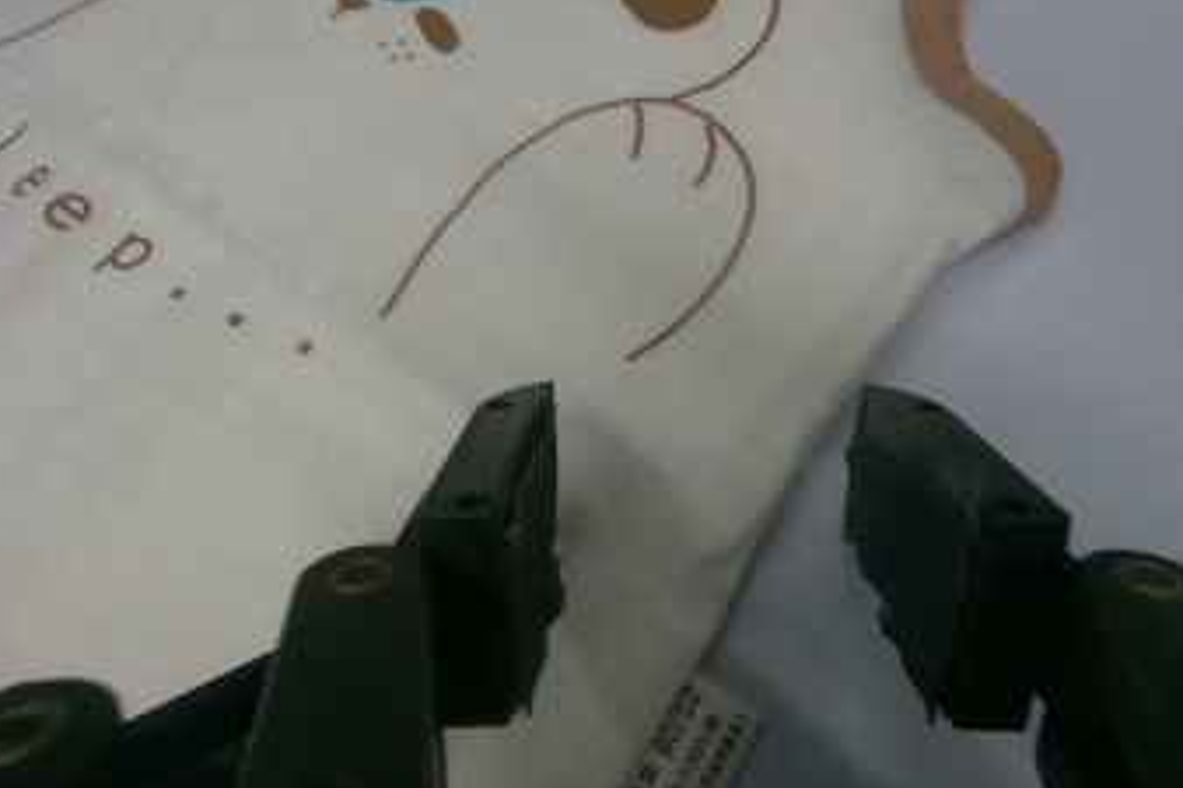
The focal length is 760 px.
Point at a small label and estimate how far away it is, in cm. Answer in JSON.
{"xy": [691, 758], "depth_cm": 9.7}
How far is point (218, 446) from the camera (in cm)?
11.7
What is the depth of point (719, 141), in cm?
14.1
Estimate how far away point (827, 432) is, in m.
0.115
